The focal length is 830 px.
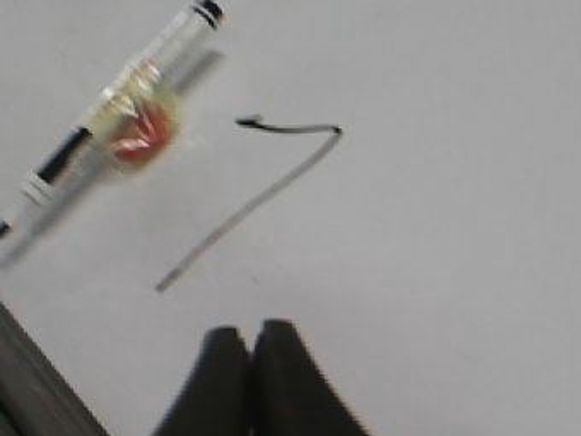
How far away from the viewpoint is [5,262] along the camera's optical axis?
363 mm

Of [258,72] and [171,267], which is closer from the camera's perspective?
[171,267]

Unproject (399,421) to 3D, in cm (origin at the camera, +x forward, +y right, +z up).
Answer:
(24.3, 3.0, -5.7)

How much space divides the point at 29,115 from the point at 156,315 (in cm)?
18.1

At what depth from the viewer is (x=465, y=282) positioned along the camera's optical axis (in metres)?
0.26

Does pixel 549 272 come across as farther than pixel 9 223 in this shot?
No

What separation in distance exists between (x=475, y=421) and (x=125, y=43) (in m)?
0.28

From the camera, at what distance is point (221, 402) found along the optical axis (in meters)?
0.09

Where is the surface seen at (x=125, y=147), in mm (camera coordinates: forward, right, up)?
(362, -72, 31)

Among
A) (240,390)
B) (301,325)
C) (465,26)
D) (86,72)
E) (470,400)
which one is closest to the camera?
(240,390)

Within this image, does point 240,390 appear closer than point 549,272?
Yes

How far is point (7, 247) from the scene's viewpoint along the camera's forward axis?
14.58 inches

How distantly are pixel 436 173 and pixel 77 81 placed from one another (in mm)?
226

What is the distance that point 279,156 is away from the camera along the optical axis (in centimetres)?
32.7

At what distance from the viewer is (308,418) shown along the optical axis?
8.7 cm

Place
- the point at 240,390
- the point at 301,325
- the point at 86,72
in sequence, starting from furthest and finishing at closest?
the point at 86,72 → the point at 301,325 → the point at 240,390

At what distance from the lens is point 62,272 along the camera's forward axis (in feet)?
1.12

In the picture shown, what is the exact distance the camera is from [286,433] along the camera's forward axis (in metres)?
0.09

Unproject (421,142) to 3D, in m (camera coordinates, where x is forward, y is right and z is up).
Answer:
(0.299, 0.046, 0.027)

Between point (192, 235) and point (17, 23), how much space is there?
0.26 metres

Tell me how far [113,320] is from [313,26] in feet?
0.51

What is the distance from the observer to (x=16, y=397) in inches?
11.69

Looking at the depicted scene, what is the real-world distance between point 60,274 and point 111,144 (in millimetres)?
60
